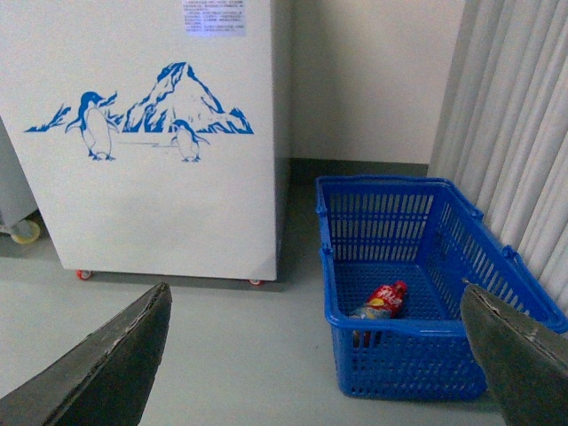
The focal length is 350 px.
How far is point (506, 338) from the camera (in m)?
0.08
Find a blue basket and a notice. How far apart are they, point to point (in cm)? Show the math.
Blue basket: pixel (407, 364), depth ≈ 57.5 cm
Notice: pixel (215, 15), depth ≈ 54.3 cm
Gap across the image ≈ 63.4 cm
Depth gap = 57.5 - 54.3 = 3.2 cm
Straight-line distance = sqrt(gap across the image^2 + depth gap^2) = sqrt(63.4^2 + 3.2^2) = 63.5 cm
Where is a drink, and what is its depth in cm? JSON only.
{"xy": [383, 300], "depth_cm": 76.1}
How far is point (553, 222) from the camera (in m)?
0.54
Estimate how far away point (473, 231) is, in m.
0.69
